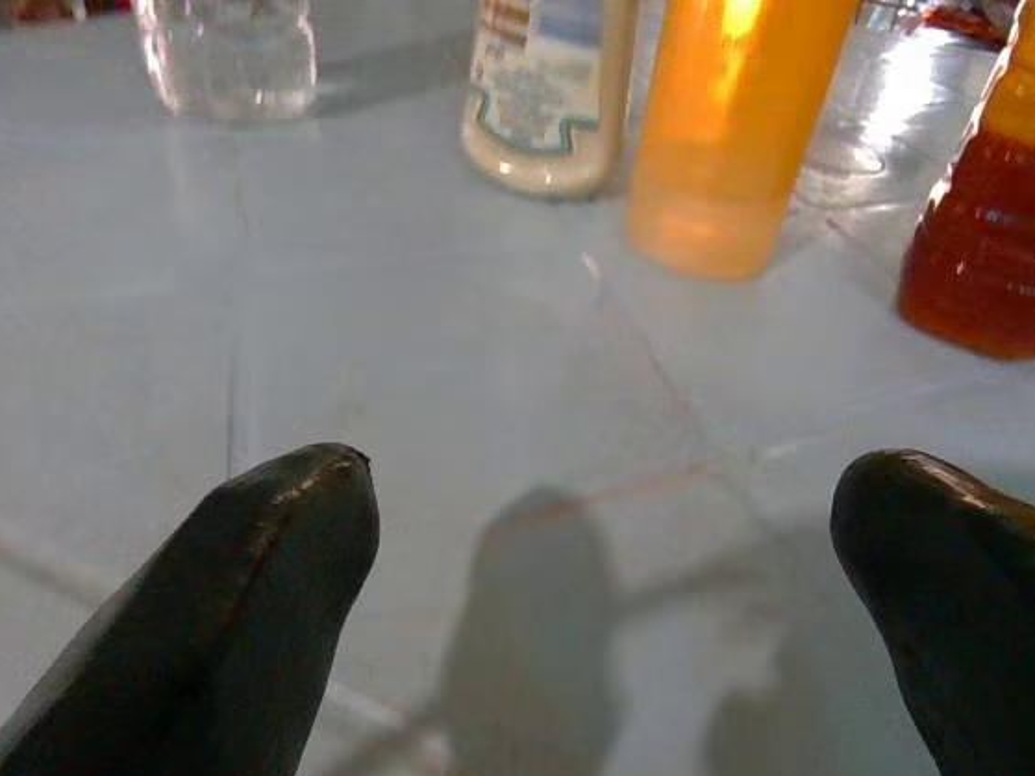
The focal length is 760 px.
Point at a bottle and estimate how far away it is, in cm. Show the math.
Location: (548, 78)
Opposite edges: (470, 83), (625, 102)
Apparent span = √((625 - 470)² + (102 - 83)²) = 156 px
Real span ≈ 5.4 cm
Depth = focal length · real span / apparent span = 760 · 5.4 / 156 = 26.3 cm
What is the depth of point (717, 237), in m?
0.240
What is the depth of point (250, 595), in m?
0.067
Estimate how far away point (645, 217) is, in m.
0.249
